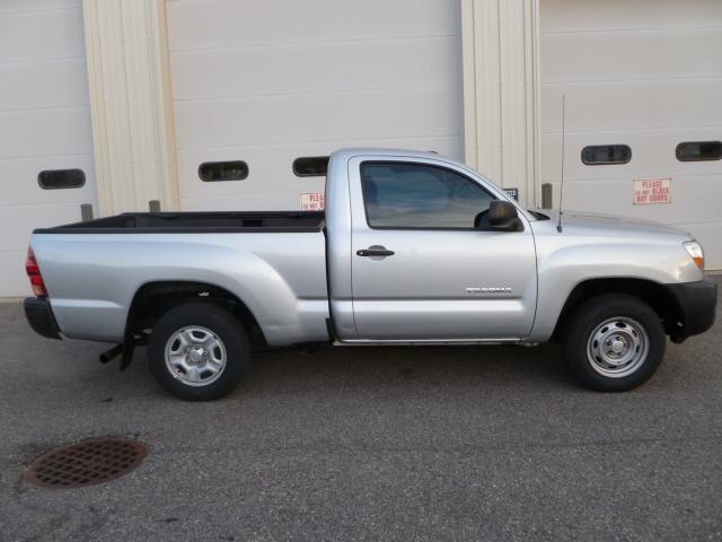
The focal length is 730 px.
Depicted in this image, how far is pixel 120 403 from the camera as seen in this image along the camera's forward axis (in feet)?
17.6

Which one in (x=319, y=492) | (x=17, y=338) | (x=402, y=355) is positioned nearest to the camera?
(x=319, y=492)

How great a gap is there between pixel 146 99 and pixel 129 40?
71 centimetres

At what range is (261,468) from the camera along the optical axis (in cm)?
416

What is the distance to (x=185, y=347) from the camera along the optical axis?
517cm

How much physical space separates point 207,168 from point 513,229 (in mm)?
4861

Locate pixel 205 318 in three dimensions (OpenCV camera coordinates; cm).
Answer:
(-108, 34, 511)

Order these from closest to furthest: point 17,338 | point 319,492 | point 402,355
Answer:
point 319,492 → point 402,355 → point 17,338

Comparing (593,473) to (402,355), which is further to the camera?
(402,355)

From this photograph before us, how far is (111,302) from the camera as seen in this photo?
5117mm

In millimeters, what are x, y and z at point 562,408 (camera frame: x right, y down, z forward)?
(1365, 929, 4949)

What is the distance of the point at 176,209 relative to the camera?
870cm

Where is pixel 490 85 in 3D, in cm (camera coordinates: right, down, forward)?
(147, -211, 830)

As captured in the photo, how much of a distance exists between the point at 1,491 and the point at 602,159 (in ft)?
23.8

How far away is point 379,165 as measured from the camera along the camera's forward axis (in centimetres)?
525

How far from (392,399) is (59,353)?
3.40 m

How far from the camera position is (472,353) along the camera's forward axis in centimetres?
627

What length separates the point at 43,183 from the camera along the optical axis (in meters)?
9.04

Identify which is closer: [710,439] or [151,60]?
[710,439]

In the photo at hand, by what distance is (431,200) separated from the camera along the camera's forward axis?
518 cm

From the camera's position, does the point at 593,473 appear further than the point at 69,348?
No

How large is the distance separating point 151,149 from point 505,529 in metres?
6.55

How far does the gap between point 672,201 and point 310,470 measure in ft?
21.2
